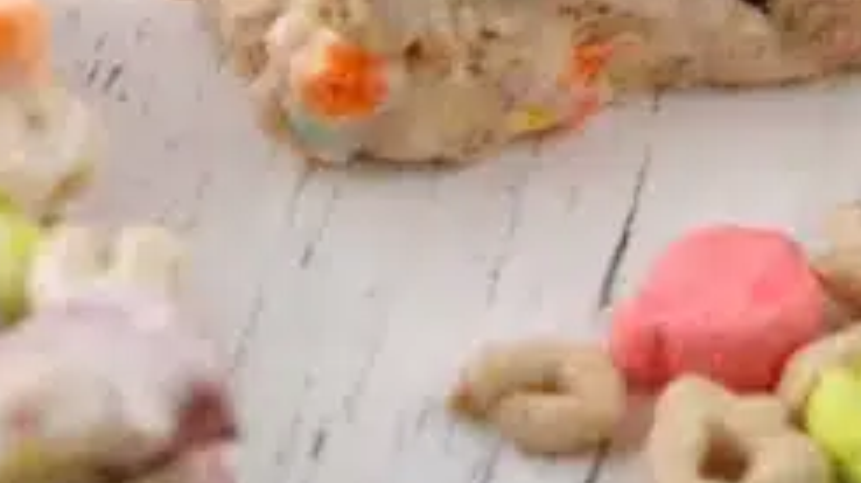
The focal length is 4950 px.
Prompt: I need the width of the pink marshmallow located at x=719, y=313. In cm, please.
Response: About 1.4 cm

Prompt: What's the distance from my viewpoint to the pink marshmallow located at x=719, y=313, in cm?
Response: About 30.8 cm

